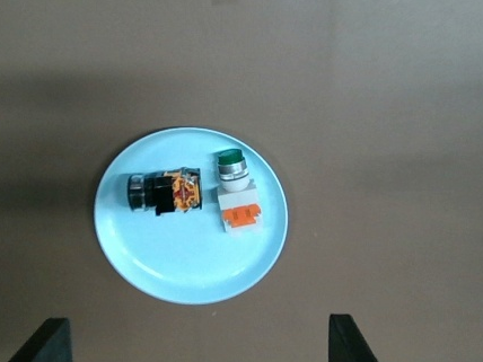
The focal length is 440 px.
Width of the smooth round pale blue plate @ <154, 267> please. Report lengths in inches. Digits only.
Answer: 7.3
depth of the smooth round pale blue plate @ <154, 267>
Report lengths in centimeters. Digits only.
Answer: 44.7
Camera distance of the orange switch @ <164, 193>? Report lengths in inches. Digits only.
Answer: 15.5
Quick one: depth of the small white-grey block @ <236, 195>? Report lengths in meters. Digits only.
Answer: 0.395
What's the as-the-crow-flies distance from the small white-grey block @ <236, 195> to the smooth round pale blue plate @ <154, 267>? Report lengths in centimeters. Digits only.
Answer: 12.5
